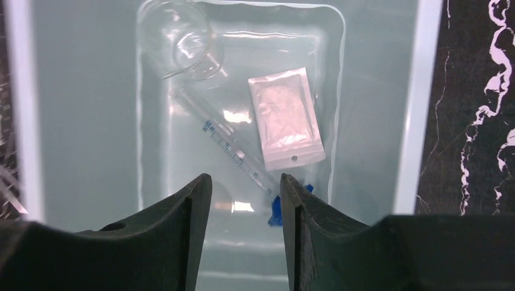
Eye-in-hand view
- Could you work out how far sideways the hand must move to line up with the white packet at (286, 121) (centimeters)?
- Right by 3.9 centimeters
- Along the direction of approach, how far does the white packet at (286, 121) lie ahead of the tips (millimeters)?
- 115 millimeters
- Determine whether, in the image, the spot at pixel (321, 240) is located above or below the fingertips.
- Below
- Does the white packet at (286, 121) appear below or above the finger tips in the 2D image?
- Above
